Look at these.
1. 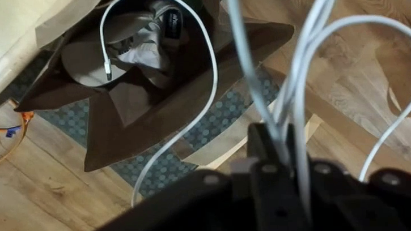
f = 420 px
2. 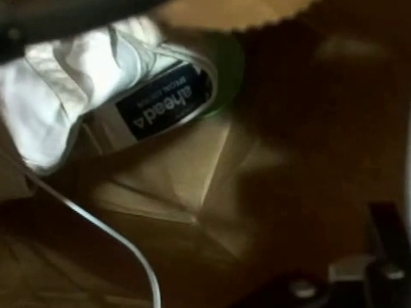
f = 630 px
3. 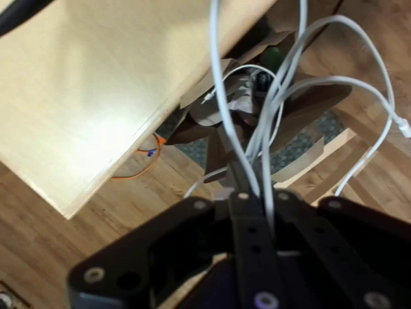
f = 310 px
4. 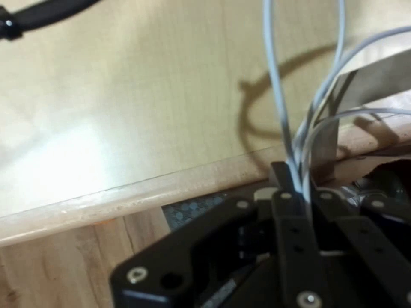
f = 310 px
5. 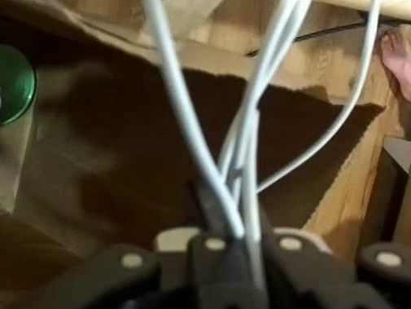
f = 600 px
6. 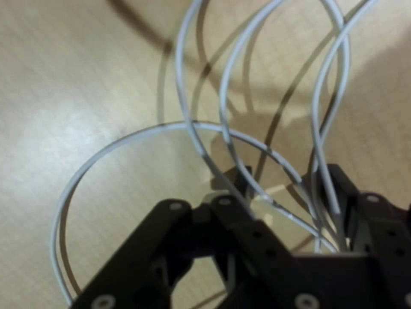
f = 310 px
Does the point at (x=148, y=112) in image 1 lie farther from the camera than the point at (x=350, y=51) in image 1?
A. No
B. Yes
A.
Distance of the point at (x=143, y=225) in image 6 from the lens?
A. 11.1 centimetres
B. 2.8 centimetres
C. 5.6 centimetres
A.
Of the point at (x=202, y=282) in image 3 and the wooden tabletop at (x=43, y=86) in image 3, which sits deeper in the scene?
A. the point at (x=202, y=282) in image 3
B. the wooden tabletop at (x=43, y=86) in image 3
B.
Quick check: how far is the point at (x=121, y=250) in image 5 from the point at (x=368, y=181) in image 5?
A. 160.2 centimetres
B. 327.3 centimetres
A.
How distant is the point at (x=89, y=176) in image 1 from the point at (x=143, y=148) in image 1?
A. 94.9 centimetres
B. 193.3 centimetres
A.
